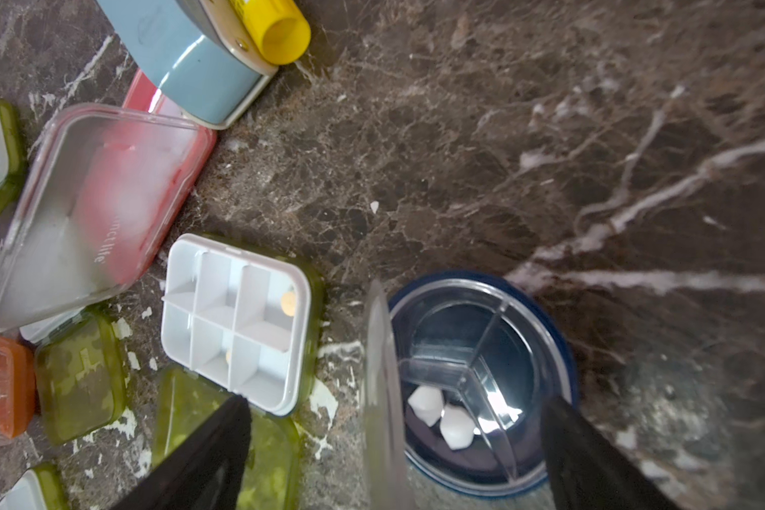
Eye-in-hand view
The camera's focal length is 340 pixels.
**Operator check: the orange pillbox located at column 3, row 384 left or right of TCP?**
Confirmed: left.

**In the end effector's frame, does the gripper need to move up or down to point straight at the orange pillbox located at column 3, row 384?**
It's down in the gripper's frame.

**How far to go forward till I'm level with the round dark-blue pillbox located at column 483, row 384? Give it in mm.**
Approximately 23 mm.

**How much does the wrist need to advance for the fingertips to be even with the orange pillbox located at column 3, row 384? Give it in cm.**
Approximately 12.7 cm.

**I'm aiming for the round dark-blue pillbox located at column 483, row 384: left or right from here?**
Should be right.

